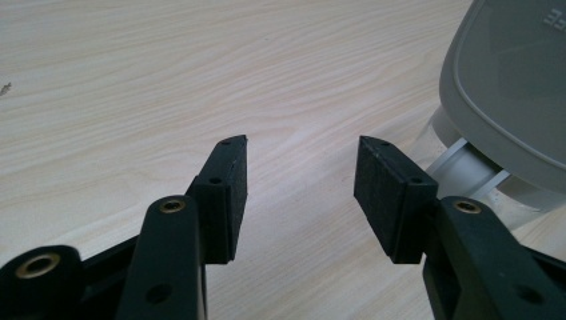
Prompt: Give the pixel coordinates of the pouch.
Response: no pouch in view

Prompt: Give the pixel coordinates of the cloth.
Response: cloth not visible

